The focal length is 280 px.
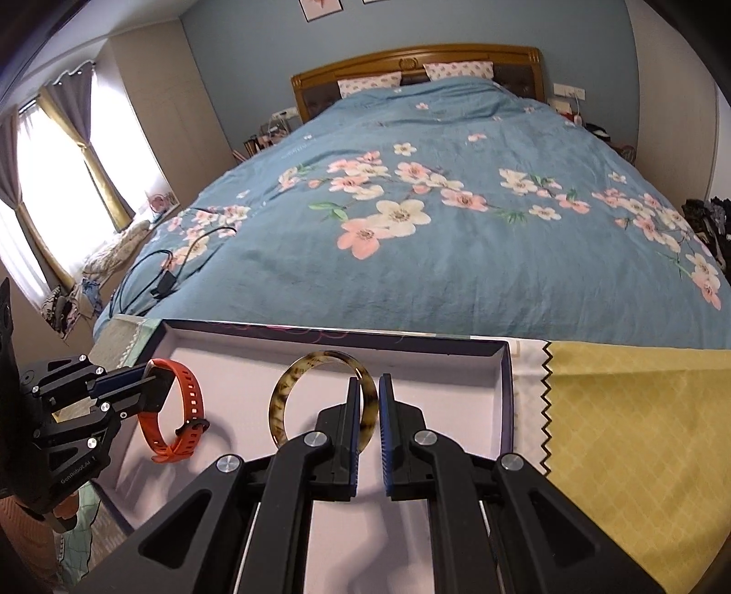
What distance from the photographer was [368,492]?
129mm

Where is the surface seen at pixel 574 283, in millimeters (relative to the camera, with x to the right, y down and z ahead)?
(254, -41, 274)

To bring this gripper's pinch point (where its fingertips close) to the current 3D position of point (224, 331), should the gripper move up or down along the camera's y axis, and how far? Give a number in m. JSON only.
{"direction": "up", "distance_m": 0.025}

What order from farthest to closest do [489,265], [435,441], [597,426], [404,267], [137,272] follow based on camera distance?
[137,272] → [404,267] → [489,265] → [597,426] → [435,441]

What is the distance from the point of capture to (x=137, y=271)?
25.99 inches

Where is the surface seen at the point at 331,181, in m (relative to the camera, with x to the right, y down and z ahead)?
(-0.071, -0.269, 0.511)

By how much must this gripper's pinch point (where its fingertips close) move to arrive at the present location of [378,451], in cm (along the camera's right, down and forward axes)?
(0.6, 3.9, 1.4)

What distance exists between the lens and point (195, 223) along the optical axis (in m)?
0.795

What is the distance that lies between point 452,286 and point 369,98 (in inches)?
64.68

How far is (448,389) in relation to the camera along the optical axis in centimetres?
15.8

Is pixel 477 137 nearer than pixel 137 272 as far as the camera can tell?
No

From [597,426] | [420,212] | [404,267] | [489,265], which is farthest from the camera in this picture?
[420,212]

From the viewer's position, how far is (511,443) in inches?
4.07

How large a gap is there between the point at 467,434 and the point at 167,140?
2.709 m

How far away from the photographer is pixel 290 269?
392 mm

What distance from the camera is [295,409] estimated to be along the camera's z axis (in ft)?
0.563

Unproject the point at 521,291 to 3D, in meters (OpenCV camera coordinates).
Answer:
(0.177, -0.029, 0.287)

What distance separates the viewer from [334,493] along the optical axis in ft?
0.228

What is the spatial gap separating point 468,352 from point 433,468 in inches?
3.54

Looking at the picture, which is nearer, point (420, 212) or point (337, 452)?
point (337, 452)

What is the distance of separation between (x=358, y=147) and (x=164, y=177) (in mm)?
2042

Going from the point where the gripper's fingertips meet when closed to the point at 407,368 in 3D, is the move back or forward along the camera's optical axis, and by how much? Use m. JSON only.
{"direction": "forward", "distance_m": 0.038}

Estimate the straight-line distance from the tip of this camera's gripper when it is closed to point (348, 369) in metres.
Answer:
0.054

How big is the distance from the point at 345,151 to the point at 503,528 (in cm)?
77.3

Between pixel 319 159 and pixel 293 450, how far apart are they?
75.2 centimetres

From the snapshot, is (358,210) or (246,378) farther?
(358,210)

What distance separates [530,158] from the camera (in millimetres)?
577
